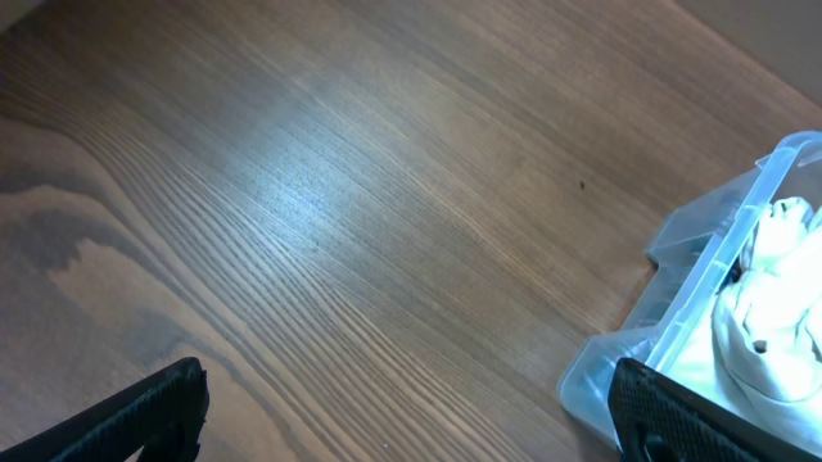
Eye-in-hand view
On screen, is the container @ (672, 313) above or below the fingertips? In the frame, the container @ (672, 313) is above the fingertips.
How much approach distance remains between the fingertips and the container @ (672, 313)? Something like 160 millimeters.
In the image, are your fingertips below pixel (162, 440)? No.
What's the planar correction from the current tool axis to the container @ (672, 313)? Shift 179 millimeters right and 103 millimeters down.
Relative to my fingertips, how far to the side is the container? It comes to 179 millimeters right.
